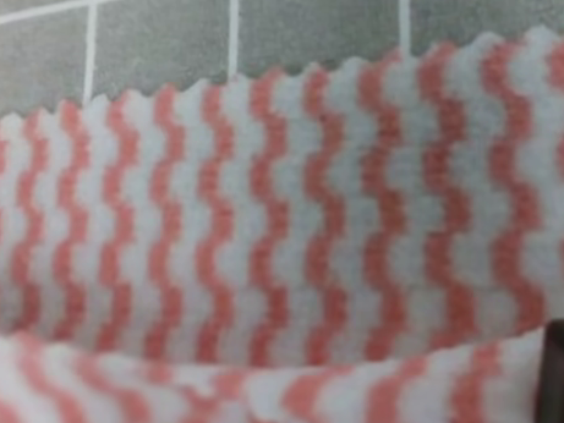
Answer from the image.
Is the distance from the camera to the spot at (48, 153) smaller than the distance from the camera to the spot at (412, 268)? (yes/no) No
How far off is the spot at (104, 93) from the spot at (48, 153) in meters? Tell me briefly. Just about 0.024 m.
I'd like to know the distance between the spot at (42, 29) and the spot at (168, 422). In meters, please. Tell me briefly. Looks like 0.130 m.
